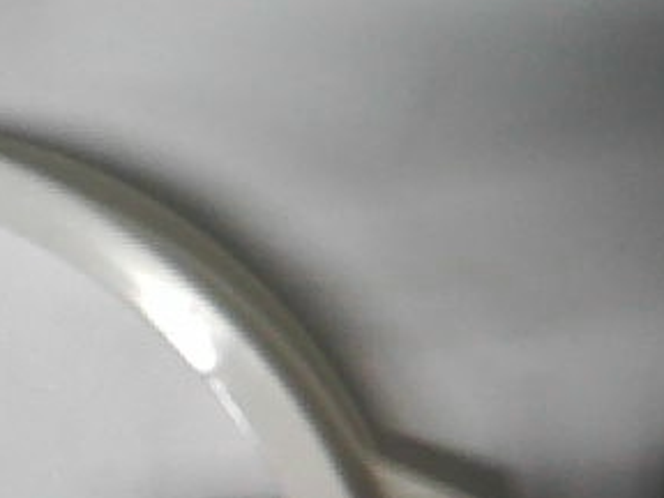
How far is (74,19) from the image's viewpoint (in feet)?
0.420

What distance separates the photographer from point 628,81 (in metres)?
0.118

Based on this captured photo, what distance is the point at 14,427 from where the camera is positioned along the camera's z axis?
132mm

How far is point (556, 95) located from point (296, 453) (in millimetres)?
46

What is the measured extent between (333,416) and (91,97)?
44mm

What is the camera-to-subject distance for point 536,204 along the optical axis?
4.74 inches

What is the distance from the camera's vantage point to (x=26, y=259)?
0.428 feet

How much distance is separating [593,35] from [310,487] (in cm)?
5.5

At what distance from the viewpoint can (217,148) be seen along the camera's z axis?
12.6 cm

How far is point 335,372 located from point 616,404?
0.101 ft

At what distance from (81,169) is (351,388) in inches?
1.48

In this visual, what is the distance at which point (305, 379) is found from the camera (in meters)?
0.117

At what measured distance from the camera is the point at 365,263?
0.407 ft

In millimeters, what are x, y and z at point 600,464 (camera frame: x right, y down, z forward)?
(29, 23, 121)

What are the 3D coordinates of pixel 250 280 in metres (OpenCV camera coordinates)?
(-0.009, 0.003, 0.124)

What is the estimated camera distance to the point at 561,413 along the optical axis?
12.1 cm

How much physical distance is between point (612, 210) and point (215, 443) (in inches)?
2.01

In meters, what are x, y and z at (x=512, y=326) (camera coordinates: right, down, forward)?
(0.020, 0.008, 0.122)
